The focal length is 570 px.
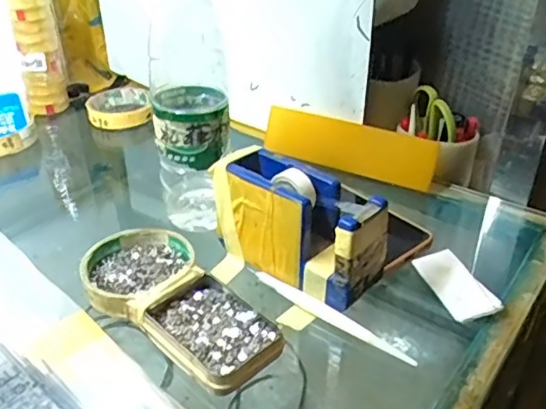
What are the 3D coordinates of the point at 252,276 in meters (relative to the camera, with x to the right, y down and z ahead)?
(-0.016, 0.056, 0.439)

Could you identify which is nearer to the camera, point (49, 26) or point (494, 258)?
point (494, 258)

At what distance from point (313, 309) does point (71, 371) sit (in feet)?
0.547

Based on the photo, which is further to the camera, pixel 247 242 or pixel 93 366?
pixel 247 242

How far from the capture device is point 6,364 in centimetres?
35.4

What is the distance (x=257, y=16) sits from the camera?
604mm

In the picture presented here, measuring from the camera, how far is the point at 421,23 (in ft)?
1.999

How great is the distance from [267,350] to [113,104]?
499 millimetres

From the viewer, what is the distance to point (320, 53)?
0.572 m

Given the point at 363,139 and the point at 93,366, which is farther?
the point at 363,139

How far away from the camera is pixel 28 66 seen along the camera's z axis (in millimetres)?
695

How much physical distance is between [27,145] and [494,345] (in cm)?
52.9

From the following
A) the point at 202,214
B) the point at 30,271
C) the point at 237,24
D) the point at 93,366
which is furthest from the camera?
the point at 237,24

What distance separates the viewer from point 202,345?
1.221ft

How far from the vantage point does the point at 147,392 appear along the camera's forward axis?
13.22 inches

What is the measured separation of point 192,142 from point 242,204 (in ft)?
0.214

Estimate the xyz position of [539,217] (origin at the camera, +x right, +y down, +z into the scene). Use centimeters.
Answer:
(24.3, 1.1, 51.7)

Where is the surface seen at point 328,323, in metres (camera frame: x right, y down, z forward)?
(0.039, 0.084, 0.400)

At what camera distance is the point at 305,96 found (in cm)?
61.8

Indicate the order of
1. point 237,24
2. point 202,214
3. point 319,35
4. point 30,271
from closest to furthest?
point 30,271 < point 202,214 < point 319,35 < point 237,24

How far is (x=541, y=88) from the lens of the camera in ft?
1.648

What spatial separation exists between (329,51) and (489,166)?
0.693 ft

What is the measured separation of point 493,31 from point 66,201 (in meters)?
0.599
